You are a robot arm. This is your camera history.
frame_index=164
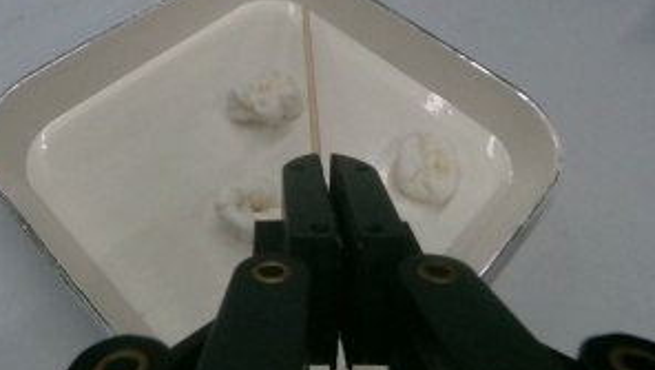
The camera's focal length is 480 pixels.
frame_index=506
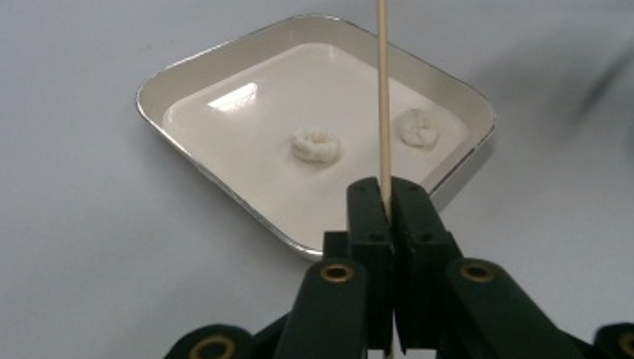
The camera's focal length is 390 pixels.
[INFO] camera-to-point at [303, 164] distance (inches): 7.8
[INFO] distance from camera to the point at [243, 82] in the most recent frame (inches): 9.5
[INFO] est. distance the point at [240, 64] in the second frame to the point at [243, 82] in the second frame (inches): 0.5
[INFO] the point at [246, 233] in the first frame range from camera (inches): 5.6
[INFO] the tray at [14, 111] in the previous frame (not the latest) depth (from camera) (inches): 5.9
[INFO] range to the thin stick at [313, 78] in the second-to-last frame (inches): 7.5
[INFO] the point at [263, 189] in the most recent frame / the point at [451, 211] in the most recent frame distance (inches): 3.6
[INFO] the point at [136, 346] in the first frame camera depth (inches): 2.3
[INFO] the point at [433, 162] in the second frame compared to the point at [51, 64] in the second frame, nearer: point at [433, 162] in the second frame
